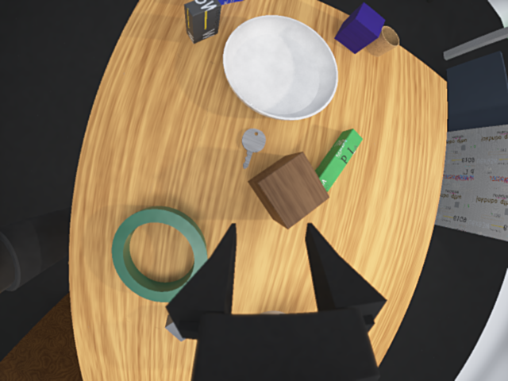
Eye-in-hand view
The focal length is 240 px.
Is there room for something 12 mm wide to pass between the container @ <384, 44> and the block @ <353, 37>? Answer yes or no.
no
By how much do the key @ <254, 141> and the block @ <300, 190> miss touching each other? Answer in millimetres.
13
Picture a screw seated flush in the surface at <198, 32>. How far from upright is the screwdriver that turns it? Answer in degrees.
90
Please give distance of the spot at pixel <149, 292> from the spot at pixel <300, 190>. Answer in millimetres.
187
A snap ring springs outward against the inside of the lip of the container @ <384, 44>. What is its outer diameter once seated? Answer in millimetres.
31
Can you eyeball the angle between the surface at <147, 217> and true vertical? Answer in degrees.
90
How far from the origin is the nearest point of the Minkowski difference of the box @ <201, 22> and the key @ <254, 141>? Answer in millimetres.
123
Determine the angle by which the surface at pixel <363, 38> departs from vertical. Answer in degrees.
0
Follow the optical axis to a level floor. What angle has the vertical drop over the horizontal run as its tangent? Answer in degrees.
78
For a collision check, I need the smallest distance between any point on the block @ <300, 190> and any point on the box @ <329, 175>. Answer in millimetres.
7
